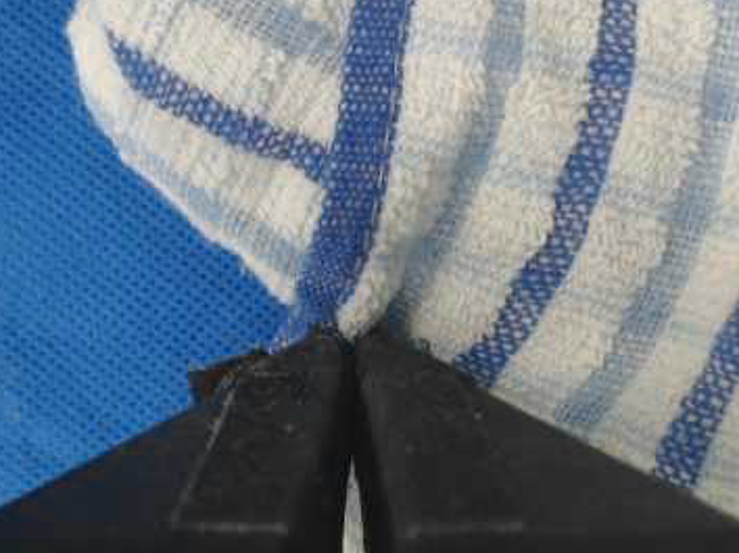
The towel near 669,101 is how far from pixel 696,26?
About 0.9 cm
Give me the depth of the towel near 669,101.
About 16.4 cm
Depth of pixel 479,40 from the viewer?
About 16.1 cm
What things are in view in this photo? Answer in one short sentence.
A white towel with blue stripes, a blue textured surface and black gripper fingers are in view.
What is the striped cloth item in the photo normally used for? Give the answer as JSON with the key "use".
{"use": "drying or wiping things"}
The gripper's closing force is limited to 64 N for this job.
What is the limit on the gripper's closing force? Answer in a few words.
64 N at most
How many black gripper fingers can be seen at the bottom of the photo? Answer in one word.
Two
